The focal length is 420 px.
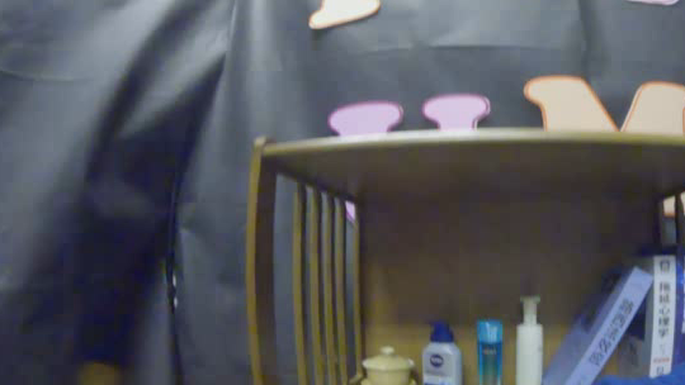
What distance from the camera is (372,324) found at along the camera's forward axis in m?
0.70

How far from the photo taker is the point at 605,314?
0.44 meters

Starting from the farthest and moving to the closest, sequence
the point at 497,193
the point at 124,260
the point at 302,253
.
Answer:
the point at 124,260
the point at 497,193
the point at 302,253

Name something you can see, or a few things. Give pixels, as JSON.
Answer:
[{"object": "slim clear blue bottle", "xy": [490, 355]}]

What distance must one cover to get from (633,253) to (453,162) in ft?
1.32

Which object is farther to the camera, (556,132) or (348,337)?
(348,337)

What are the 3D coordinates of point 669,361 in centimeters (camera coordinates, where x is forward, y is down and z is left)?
(37.1, 24.6, -41.5)

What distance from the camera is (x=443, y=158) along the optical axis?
426 mm

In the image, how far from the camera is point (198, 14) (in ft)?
2.79

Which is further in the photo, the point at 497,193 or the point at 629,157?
the point at 497,193

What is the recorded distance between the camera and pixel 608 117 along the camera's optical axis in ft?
2.12

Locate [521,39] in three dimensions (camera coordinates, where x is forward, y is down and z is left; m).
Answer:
(0.737, -0.371, -0.331)

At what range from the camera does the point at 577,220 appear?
61.0cm

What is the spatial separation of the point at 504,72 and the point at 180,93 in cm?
63.9

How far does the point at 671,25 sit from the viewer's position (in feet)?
2.12

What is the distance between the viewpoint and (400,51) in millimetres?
817

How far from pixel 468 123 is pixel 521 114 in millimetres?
101

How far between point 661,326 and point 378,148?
0.44m
